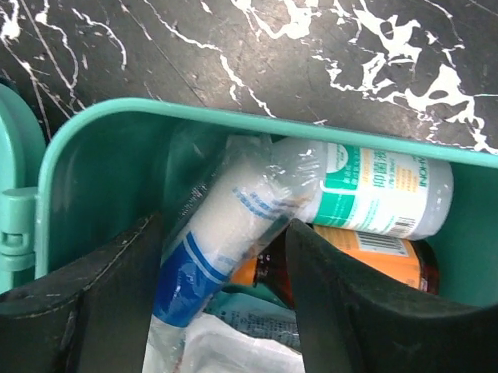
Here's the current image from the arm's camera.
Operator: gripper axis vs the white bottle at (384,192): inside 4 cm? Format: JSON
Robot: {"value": false}
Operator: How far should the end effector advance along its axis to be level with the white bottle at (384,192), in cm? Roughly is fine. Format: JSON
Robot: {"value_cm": 2}
